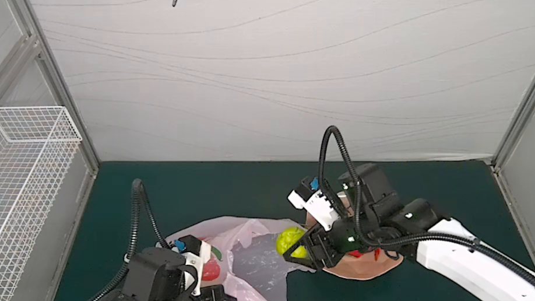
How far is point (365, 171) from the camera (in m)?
0.635
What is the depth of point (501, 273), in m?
0.513
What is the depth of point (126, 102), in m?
1.107
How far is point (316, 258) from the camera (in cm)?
70.3
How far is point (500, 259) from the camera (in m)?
0.515
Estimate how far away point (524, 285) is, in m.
0.493
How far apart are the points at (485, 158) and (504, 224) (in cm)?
24.6
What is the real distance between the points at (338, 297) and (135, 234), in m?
0.560
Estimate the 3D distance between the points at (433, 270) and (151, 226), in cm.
40.7
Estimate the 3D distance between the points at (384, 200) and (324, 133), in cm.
13.6
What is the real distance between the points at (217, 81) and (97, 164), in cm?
46.7
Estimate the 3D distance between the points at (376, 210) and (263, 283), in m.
0.441
